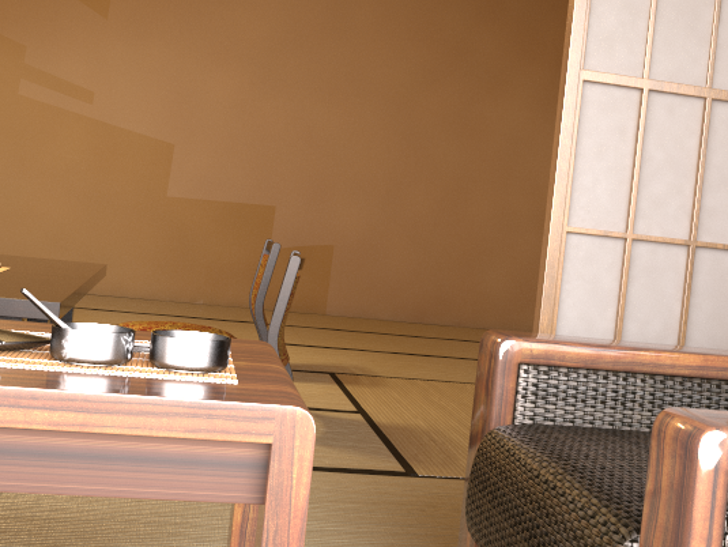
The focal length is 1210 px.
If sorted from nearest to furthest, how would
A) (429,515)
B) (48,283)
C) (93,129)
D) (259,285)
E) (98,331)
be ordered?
(98,331)
(429,515)
(48,283)
(259,285)
(93,129)

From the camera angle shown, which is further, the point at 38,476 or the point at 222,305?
the point at 222,305

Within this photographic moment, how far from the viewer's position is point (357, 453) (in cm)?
353

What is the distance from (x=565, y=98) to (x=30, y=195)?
20.2 ft

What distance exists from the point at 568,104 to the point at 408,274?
602 cm

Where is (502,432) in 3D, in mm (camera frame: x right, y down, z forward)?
(203, 231, 1754)

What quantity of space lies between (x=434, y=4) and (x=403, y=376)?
362 cm

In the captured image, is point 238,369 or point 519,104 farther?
point 519,104

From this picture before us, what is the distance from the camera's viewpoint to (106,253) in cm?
798

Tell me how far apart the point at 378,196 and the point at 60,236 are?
6.75 ft

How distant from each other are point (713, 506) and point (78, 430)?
1.92 feet

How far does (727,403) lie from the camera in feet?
6.18

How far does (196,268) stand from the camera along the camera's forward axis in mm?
8060

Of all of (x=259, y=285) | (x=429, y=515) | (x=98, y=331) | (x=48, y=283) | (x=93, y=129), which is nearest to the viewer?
(x=98, y=331)

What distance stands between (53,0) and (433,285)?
3055 mm

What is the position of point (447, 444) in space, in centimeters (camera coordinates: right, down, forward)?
(26, 54, 382)

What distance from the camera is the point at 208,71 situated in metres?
7.99

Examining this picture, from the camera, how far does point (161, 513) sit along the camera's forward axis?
2.68m

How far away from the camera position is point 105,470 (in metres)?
1.16

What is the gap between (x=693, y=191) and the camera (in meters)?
2.39

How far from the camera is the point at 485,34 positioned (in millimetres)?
8234

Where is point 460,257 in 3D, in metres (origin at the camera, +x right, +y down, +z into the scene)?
(0.67, -0.11, 8.31)

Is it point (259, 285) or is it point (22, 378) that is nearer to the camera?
point (22, 378)
